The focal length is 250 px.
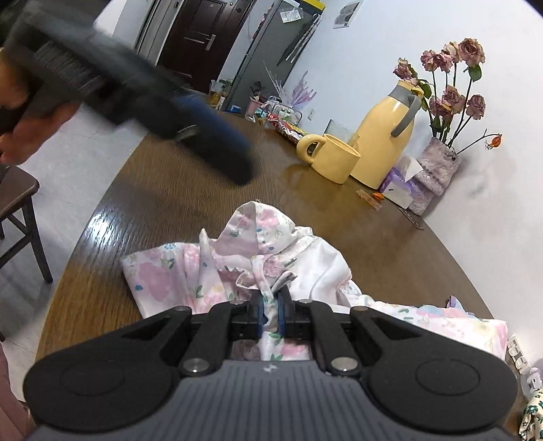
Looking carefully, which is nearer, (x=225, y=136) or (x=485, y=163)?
(x=225, y=136)

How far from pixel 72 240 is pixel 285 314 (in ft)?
3.797

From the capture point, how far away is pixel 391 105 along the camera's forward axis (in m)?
0.541

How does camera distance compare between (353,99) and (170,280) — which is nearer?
(170,280)

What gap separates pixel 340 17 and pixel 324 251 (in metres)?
2.517

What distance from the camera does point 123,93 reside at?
6.5 cm

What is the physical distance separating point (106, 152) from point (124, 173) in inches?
63.43

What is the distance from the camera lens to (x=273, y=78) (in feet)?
8.033

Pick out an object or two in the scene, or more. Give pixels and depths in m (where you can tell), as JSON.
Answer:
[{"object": "floral garment", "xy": [238, 268]}, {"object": "brown bench", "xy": [163, 190], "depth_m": 0.254}]

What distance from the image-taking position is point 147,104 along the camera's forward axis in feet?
0.238

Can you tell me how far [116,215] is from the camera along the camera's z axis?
196mm

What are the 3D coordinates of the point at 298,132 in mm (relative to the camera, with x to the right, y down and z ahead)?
(73, -269, 660)

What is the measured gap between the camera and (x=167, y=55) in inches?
123.81

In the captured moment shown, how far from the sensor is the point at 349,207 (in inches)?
17.87

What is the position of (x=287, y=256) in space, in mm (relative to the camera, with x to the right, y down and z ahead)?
(9, 16, 145)

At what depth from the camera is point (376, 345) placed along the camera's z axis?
0.208 ft

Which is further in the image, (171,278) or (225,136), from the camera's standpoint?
(171,278)

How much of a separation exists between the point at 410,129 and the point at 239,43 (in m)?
3.885
